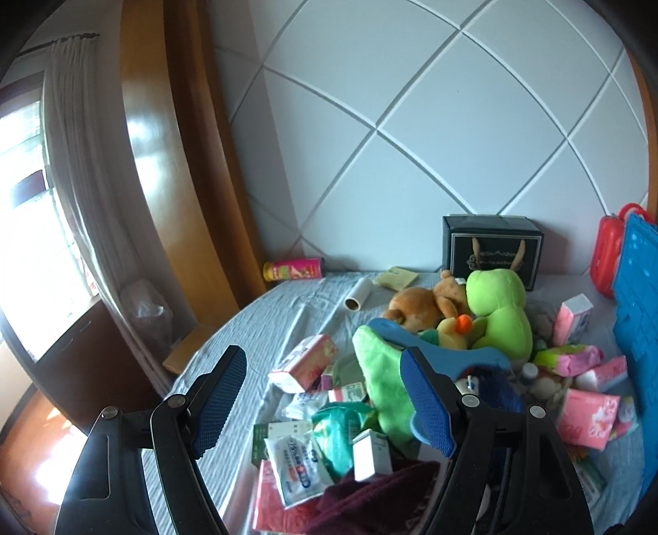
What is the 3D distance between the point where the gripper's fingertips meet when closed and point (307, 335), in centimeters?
48.8

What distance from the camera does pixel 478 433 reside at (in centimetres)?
5.6

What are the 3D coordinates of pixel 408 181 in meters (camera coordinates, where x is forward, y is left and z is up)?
(0.644, -0.234, 0.277)

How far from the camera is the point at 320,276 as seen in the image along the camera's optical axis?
2.668ft

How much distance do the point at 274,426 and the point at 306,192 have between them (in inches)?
25.62

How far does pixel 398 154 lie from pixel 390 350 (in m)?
0.54

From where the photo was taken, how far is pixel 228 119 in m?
0.66

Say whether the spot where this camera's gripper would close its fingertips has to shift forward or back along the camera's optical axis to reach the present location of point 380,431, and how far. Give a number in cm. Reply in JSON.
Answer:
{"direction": "forward", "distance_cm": 14.1}

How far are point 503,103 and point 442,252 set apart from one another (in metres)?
0.50

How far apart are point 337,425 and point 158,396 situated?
1622 millimetres

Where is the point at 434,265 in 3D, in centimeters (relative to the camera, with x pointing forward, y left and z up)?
(74.7, -34.8, 5.0)

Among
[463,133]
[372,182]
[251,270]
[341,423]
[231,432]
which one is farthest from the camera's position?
[251,270]

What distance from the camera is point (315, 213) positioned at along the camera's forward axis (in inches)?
31.06

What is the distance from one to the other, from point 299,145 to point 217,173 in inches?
10.57

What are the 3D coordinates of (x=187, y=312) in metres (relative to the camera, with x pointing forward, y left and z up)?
(1.238, 0.749, -0.170)

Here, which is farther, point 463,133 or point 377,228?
point 377,228

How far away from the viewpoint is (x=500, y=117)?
0.45 m

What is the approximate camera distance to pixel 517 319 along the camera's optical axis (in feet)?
1.16

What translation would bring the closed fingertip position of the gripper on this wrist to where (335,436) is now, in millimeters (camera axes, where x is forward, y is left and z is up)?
(149, -15, -163)

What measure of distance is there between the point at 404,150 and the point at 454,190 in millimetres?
179

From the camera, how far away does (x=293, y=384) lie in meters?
0.42

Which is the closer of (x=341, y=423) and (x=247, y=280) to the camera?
(x=341, y=423)

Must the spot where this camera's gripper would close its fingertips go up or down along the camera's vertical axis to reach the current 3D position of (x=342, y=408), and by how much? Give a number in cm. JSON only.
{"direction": "down", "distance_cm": 12.7}

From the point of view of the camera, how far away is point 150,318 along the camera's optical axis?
105.8 cm

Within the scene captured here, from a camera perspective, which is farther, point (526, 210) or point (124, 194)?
point (124, 194)

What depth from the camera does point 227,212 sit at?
755 millimetres

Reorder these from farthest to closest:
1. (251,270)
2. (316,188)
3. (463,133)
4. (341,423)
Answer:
(251,270) → (316,188) → (463,133) → (341,423)
